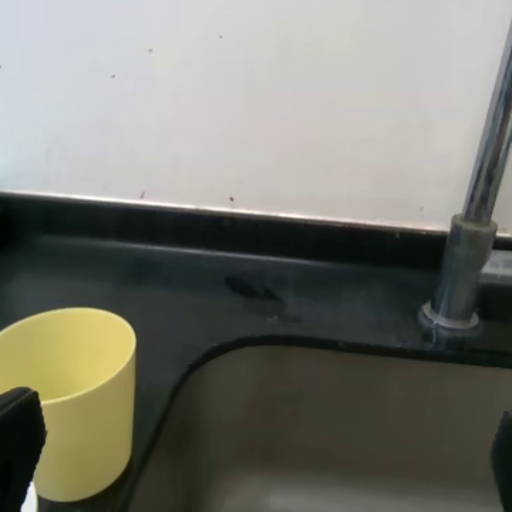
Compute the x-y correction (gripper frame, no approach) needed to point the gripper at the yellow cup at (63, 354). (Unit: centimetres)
left: 12.6 centimeters and down: 10.6 centimeters

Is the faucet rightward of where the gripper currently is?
yes

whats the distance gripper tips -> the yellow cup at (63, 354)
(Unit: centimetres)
22.1 centimeters

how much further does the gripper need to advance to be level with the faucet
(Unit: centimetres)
27.0 centimeters

